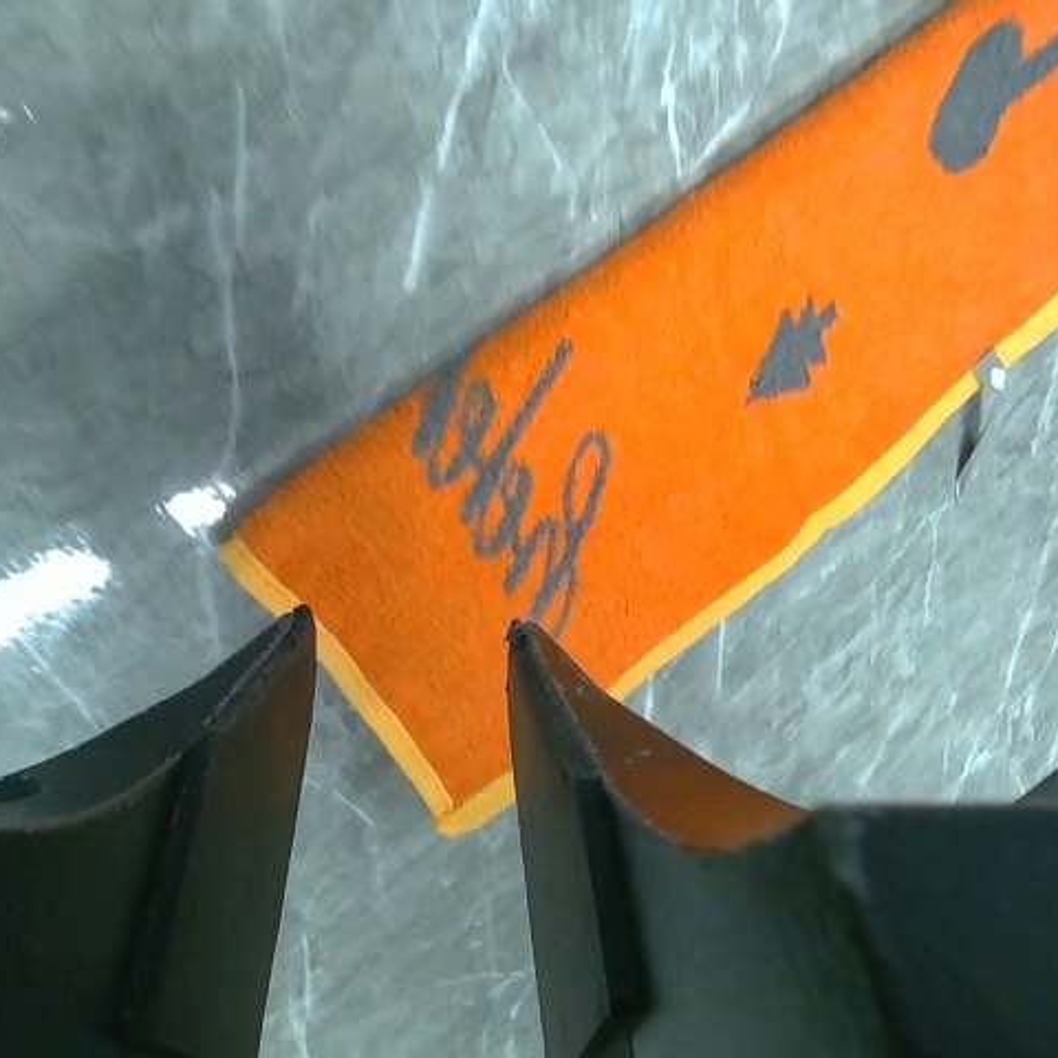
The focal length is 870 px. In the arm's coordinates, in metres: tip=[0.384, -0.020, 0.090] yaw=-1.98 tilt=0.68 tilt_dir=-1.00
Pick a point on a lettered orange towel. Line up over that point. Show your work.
Lettered orange towel: at (640, 450)
Spot straight below the gripper: (297, 513)
Error right in the image ≈ 0.099 m
Error up in the image ≈ 0.008 m
Image right, in the arm's axes = (cos(yaw), sin(yaw)) = (cos(-1.98), sin(-1.98)) = (-0.398, -0.917)
Image up, in the arm's axes = (-sin(yaw), cos(yaw)) = (0.917, -0.398)
Move = error right × image right + error up × image up = 0.099 × (-0.398, -0.917) + 0.008 × (0.917, -0.398) = (-0.032, -0.094) m
Goal = tip + move = (0.384, -0.020) + (-0.032, -0.094) = (0.352, -0.114) m
Length of the move = √((-0.032)² + (-0.094)²) = 0.099 m
Lined up already (within 0.02 m)? 0.099 ≥ 0.02, so no
